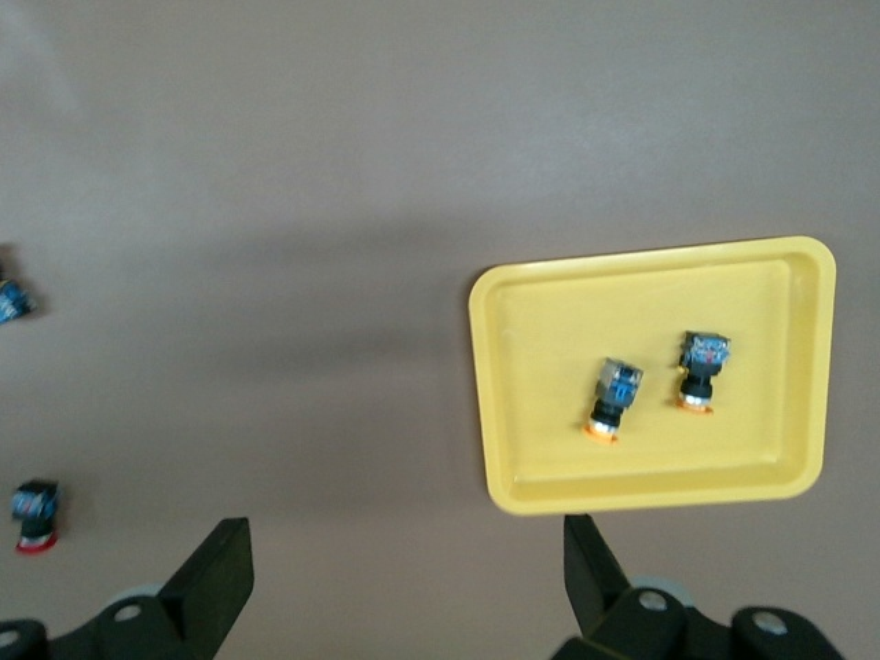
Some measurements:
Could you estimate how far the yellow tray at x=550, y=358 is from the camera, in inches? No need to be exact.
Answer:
Around 21 in.
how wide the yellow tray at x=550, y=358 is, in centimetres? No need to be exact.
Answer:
Just about 34 cm.
